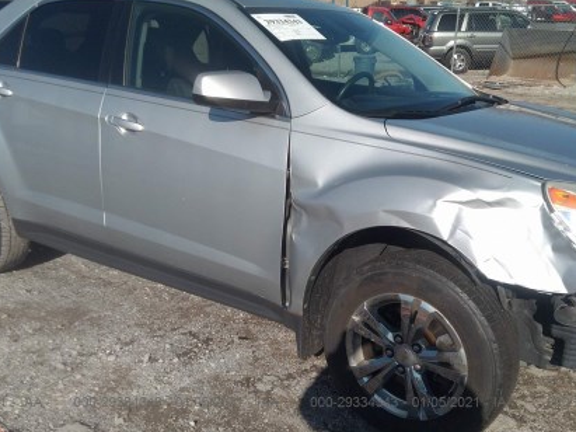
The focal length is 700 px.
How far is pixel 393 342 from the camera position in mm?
2862

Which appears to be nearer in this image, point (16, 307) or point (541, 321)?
point (541, 321)

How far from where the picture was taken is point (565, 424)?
311cm

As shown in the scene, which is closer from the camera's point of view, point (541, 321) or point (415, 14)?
point (541, 321)

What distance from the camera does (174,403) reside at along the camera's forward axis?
324 cm

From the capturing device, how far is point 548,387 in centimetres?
341

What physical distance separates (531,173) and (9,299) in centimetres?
324

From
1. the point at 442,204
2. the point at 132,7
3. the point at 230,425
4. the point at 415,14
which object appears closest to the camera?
the point at 442,204

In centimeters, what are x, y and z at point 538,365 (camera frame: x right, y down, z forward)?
(98, 59, 270)

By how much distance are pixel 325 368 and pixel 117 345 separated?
114 cm

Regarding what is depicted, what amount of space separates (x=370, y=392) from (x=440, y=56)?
17283 mm

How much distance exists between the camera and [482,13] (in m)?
18.6

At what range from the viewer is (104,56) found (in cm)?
375

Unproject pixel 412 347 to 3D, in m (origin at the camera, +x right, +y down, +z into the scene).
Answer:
(0.51, 0.54, 2.83)

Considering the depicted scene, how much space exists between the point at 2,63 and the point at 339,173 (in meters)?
2.43

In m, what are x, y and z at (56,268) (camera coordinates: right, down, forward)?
(-1.60, 0.36, 4.84)

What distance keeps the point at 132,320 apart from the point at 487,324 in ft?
7.34

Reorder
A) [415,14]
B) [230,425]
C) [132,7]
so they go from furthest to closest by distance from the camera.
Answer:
1. [415,14]
2. [132,7]
3. [230,425]

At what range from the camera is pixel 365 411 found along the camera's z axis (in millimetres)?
3028

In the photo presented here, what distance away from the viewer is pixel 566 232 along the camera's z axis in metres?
2.47

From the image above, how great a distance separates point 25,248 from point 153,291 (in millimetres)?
877

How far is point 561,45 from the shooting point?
53.8ft

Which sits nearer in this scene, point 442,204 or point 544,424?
point 442,204
